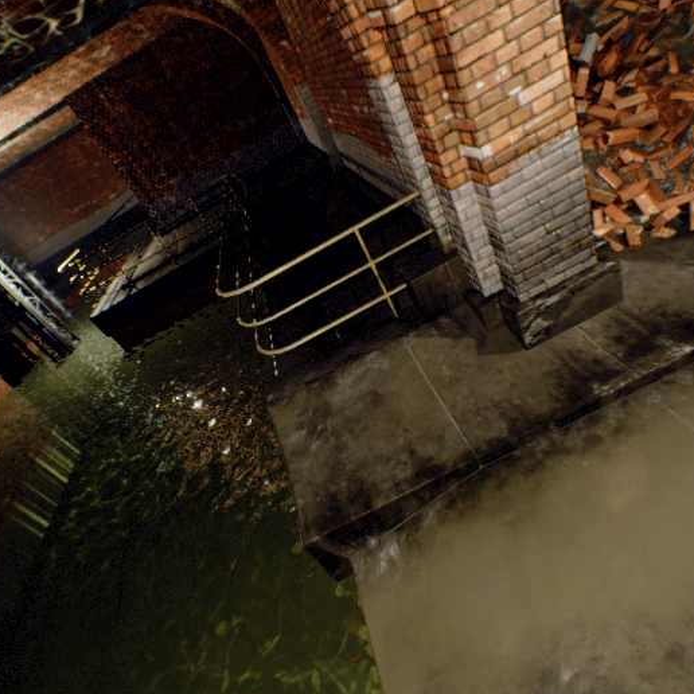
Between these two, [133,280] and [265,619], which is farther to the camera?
[133,280]

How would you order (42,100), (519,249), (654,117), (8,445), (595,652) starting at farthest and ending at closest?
(8,445)
(42,100)
(654,117)
(519,249)
(595,652)

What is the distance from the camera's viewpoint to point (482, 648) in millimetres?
2549

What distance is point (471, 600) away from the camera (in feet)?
9.00

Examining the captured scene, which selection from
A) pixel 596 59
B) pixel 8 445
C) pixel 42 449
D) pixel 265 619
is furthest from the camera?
pixel 42 449

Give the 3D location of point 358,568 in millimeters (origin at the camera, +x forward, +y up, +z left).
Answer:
(3385, -1721, -81)

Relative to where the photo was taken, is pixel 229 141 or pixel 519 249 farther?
pixel 229 141

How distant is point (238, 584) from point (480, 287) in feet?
29.2

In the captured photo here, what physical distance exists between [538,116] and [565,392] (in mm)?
1917

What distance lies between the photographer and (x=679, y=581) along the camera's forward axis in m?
2.31

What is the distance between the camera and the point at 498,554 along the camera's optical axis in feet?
9.22

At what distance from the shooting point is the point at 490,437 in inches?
128

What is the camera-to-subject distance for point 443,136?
3.02 meters

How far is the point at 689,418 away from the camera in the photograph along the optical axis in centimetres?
290

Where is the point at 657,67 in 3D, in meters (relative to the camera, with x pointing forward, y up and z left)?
(4.84, 3.06, -3.39)

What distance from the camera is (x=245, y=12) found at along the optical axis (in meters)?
6.49

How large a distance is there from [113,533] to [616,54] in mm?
14960

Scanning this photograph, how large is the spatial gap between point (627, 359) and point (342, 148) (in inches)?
230

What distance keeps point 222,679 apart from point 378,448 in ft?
24.0

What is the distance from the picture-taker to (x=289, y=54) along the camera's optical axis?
6972mm

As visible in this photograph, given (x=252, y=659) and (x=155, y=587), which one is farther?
(x=155, y=587)

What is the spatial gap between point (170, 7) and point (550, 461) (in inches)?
438

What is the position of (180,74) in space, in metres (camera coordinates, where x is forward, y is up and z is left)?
(10.68, 6.95, 4.25)
